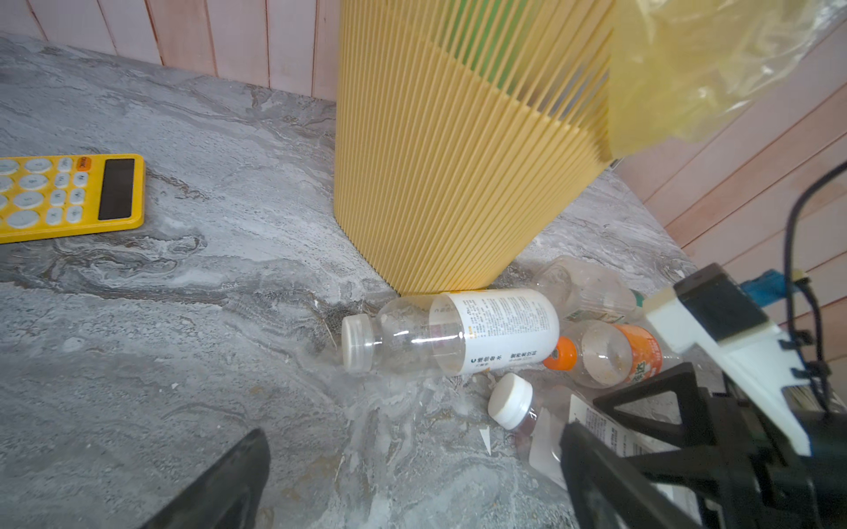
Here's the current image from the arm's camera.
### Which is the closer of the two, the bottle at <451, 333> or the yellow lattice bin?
the yellow lattice bin

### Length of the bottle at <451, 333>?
7.0 inches

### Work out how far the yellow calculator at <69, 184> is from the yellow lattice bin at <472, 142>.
12.8 inches

